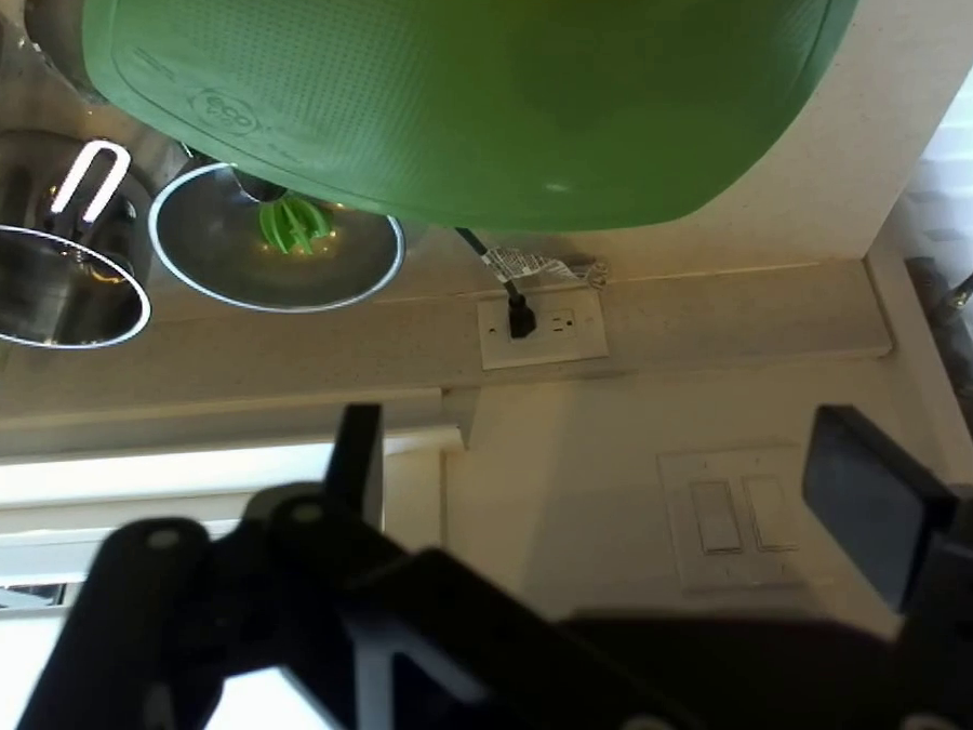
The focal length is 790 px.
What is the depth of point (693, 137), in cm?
29.8
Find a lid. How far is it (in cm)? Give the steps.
Position in the image: (481, 93)
Opposite edges: (102, 91), (813, 91)
Apparent span = 813 − 102 = 711 px
True span ≈ 26.2 cm
Depth = focal length × true span ÷ apparent span = 790 × 26.2 ÷ 711 = 29.1 cm
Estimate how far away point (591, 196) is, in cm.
33.3
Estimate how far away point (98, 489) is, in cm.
83.2
